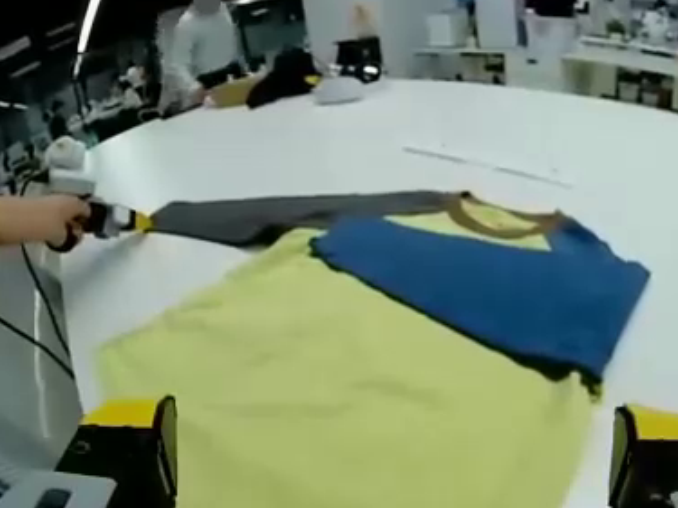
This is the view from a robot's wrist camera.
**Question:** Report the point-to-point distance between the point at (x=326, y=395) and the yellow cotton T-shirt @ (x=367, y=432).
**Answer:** Approximately 1.7 inches

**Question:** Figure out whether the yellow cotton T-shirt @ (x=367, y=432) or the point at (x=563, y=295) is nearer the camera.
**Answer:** The yellow cotton T-shirt @ (x=367, y=432)

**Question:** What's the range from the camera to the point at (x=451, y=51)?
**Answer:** Approximately 93.7 inches

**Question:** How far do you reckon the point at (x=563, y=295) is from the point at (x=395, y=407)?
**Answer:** Approximately 6.4 inches

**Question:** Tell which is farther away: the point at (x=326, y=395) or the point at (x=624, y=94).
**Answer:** The point at (x=624, y=94)

